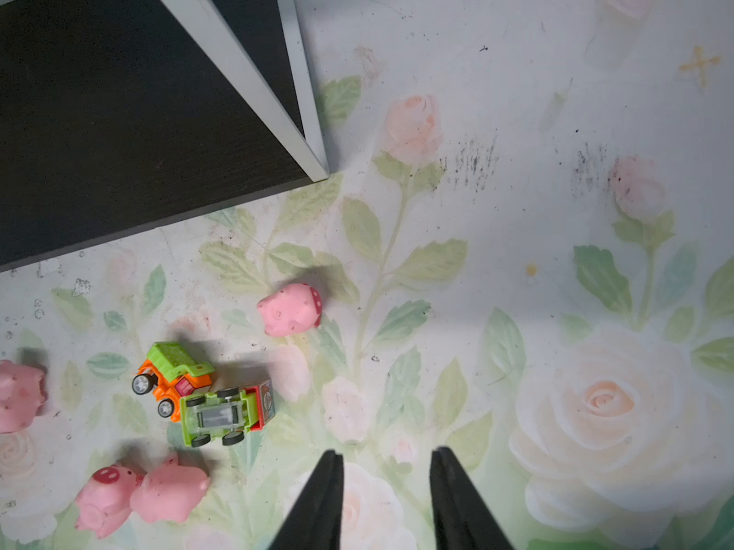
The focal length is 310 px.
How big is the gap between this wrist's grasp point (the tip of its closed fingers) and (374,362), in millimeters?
129

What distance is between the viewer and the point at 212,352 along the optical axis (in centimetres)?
23.9

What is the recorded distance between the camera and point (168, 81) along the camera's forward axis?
249mm

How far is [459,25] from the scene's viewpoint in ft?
0.757

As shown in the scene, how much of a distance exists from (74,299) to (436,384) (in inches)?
11.62

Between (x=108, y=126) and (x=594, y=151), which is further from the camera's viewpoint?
(x=108, y=126)

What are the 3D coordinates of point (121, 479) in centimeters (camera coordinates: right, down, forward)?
(-17.2, 13.4, 21.9)

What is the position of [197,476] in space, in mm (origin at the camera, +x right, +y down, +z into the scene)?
(-120, 134, 221)

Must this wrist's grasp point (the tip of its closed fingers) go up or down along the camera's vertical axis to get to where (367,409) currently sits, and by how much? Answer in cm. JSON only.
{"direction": "down", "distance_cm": 3.8}

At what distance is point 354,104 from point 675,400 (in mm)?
293

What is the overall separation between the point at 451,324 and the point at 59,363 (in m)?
0.311

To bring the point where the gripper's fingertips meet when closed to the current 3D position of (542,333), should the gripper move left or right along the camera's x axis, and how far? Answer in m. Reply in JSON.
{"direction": "right", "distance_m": 0.118}

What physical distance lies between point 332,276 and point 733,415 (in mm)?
280

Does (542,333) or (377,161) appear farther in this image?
(377,161)

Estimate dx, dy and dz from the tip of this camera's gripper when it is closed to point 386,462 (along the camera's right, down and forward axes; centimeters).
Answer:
(1.0, 7.2, 12.3)

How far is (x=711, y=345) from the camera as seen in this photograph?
0.638 feet

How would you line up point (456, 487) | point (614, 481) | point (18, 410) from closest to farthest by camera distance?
1. point (456, 487)
2. point (614, 481)
3. point (18, 410)

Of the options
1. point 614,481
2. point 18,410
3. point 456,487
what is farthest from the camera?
point 18,410

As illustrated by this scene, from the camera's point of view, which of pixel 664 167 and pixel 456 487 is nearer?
pixel 456 487

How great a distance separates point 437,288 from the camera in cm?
22.1

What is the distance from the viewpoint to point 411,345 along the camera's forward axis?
22.0 centimetres

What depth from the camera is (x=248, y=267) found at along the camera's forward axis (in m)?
0.241

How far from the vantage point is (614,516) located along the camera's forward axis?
195 millimetres

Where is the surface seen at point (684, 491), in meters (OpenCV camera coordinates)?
(0.208, 0.132, 0.190)

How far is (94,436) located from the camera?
24.7 centimetres

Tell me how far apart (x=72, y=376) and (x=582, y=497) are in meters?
0.389

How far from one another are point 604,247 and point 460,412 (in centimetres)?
14.5
